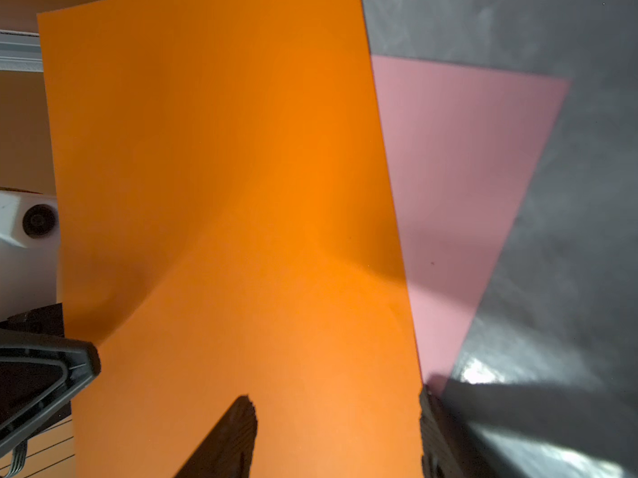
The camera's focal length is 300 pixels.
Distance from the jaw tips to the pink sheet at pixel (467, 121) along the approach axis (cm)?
1.1 cm more.
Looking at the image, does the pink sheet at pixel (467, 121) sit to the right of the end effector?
yes
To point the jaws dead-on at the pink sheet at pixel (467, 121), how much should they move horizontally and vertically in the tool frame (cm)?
Go 2.9 cm to the right and 8.0 cm up.
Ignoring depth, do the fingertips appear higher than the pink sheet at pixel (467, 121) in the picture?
No.
